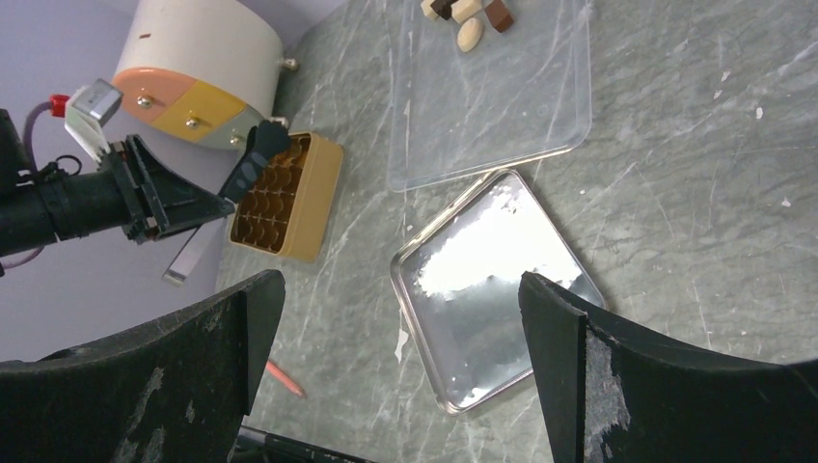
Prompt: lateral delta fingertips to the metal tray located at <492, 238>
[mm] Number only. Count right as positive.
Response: 79

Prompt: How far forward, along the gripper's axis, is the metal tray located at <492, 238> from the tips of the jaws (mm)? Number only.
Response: 176

